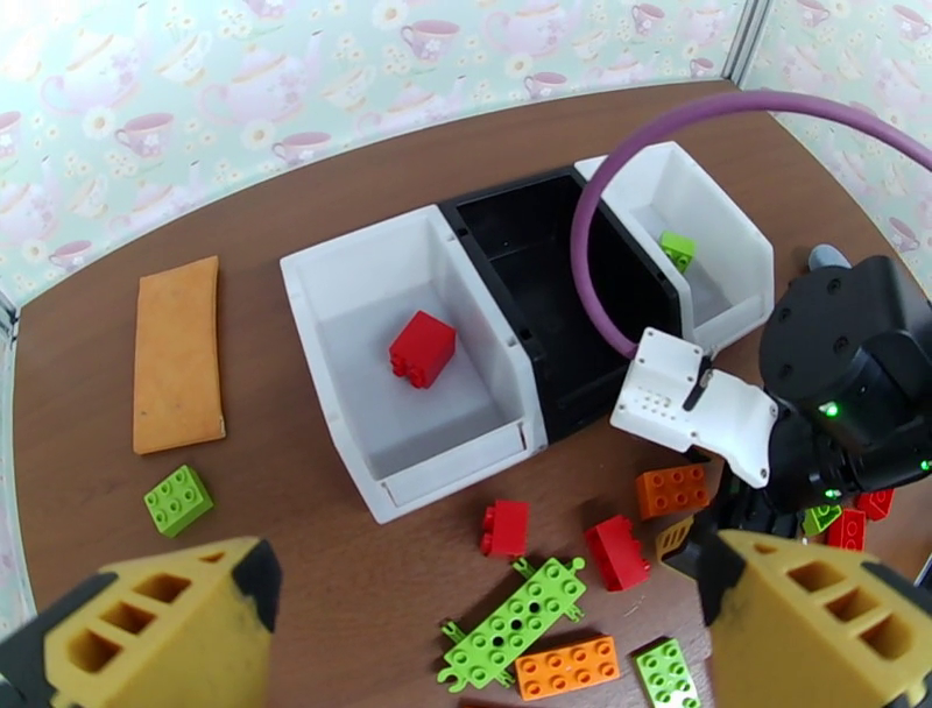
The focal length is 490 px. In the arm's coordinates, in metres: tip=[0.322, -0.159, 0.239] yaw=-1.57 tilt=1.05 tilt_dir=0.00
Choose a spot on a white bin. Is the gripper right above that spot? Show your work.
White bin: at (412, 446)
Spot straight below the gripper: (476, 603)
Offset right in the picture ≈ -0.044 m
Offset up in the picture ≈ 0.109 m
Picture right, in the arm's axes = (cos(yaw), sin(yaw)) = (cos(-1.57), sin(-1.57)) = (0.001, -1.000)
Picture up, in the arm's axes = (-sin(yaw), cos(yaw)) = (1.000, 0.001)
Move = offset right × picture right + offset up × picture up = -0.044 × (0.001, -1.000) + 0.109 × (1.000, 0.001) = (0.109, 0.044) m
Goal = tip + move = (0.322, -0.159) + (0.109, 0.044) = (0.431, -0.115) m
Distance to move = √(0.109² + 0.044²) = 0.118 m
Lined up (within 0.02 m)? 0.118 ≥ 0.02, so no
